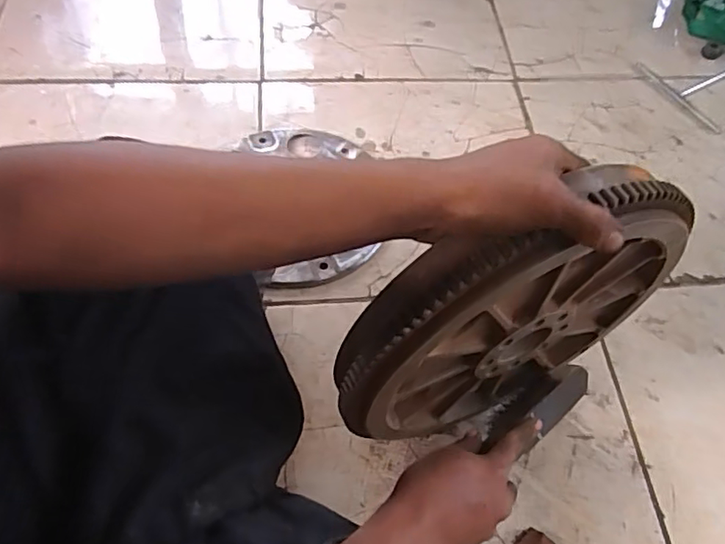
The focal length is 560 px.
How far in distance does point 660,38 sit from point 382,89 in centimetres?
49.9

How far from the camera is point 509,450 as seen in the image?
1.502 feet

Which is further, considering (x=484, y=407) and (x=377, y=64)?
(x=377, y=64)

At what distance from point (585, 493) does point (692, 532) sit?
4.34 inches

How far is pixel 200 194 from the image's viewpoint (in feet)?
1.065

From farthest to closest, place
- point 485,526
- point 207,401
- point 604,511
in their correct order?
point 604,511
point 207,401
point 485,526

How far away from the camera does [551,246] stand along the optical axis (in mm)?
334

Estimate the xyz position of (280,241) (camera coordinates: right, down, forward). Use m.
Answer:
(-0.047, -0.016, 0.338)

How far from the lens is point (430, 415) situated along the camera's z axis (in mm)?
534

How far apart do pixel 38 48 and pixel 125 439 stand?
752 millimetres

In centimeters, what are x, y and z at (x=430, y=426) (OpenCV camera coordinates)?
(6.7, 15.2, 53.4)

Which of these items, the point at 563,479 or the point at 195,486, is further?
the point at 563,479

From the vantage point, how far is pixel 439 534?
1.270 ft

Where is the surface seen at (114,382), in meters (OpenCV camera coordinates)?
(-0.188, 0.087, 0.435)

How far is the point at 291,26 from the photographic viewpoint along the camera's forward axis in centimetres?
100.0

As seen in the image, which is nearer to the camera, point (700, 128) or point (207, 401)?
point (207, 401)

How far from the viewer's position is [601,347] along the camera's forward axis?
25.24 inches

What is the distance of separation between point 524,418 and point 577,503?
13.6 cm

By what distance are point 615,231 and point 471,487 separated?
216mm

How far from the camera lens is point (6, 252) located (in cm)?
30.7

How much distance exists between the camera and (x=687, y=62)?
3.192 ft

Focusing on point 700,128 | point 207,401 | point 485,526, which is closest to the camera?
point 485,526

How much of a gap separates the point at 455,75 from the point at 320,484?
692mm
